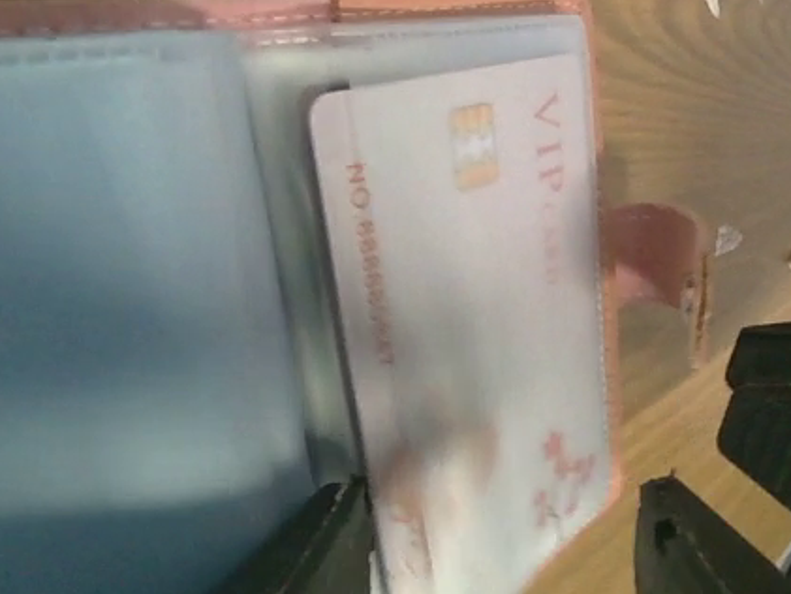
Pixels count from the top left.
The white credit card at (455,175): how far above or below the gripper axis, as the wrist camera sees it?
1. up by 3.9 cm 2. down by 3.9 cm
1. up by 3.9 cm
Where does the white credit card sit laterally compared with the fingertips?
left by 0.6 cm
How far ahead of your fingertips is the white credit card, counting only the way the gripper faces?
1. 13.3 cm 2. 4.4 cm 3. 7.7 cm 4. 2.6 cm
4. 2.6 cm
